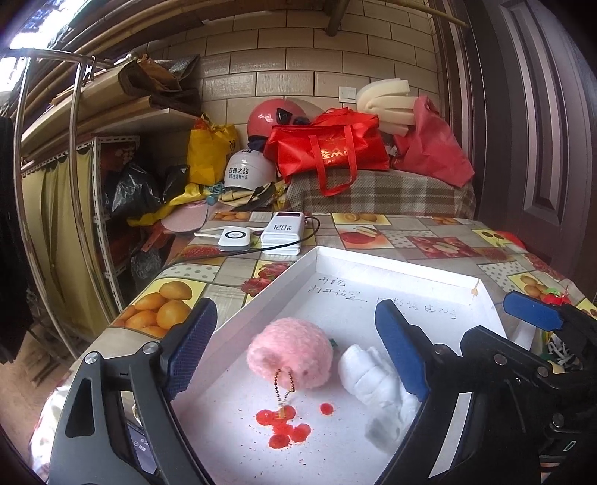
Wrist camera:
is the point at (155, 120) nearer to camera compared to the point at (206, 359)

no

distance camera the point at (355, 203)
Spell it out.

seventy-six centimetres

The point at (335, 145) is how far from the point at (206, 359)? Spell it out.

seventy centimetres

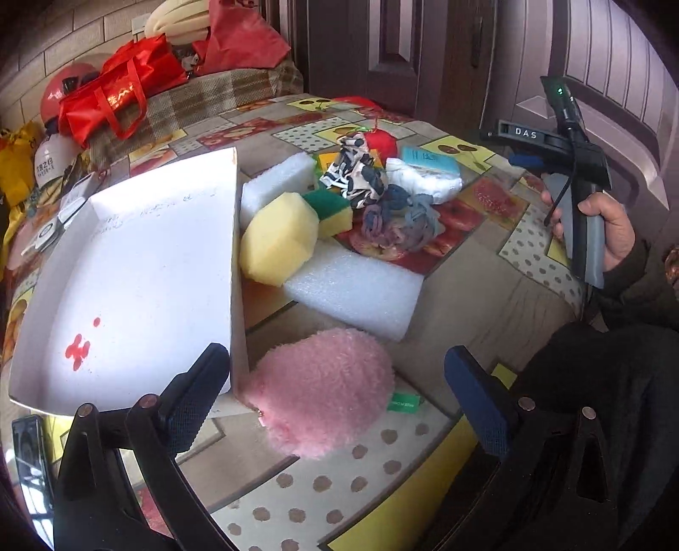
is the point at (361, 477) nearer to camera compared to the point at (135, 195)

yes

distance camera the point at (292, 116)
Spell it out.

fifty centimetres

The point at (253, 143) is how far from the point at (394, 226)? Spell it out.

thirty-four centimetres

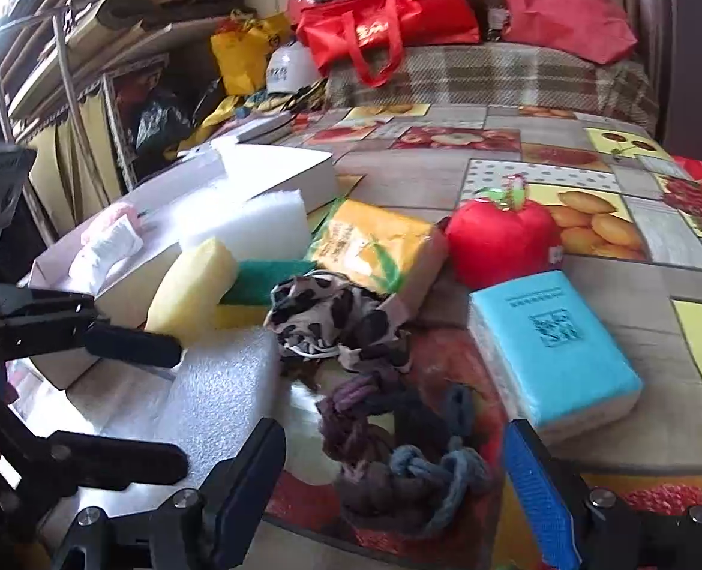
is the point at (414, 75) nearer to camera compared to the point at (365, 567)

no

distance camera the point at (138, 297)
Spell it out.

twenty-four centimetres

The point at (372, 504) is how far from the point at (138, 297)? Spell it out.

twenty-two centimetres

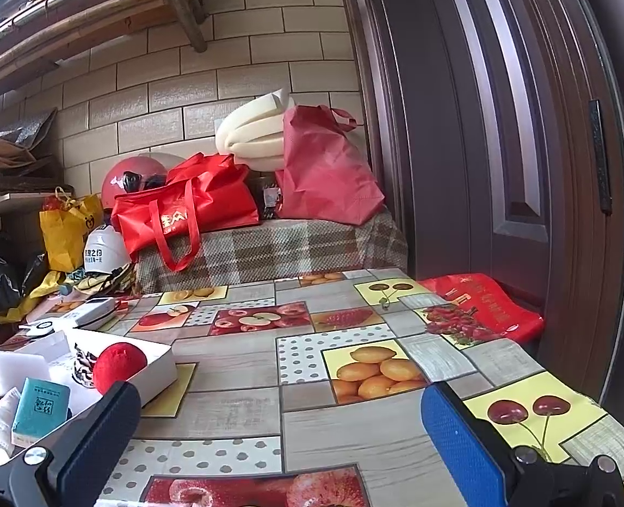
distance camera the point at (151, 195)
Spell it out.

eighty-six centimetres

The point at (348, 264) is how far from the point at (151, 195)? Spell it out.

fifty-seven centimetres

